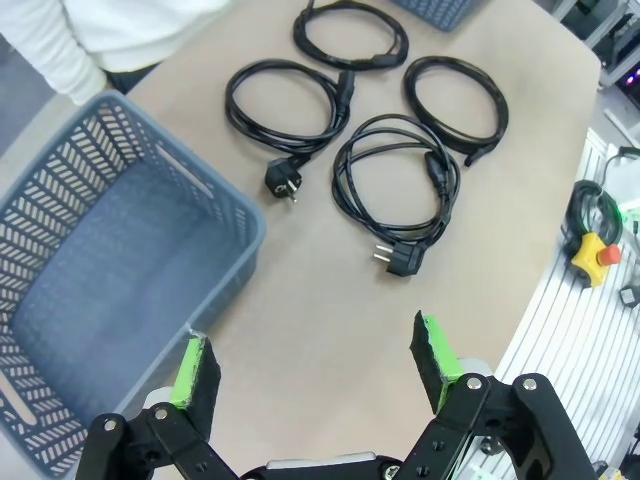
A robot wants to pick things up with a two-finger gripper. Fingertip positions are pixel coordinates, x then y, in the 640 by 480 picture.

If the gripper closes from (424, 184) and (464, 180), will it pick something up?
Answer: Yes

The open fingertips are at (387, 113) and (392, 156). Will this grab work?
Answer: Yes

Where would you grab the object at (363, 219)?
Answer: [[424, 209], [451, 231]]

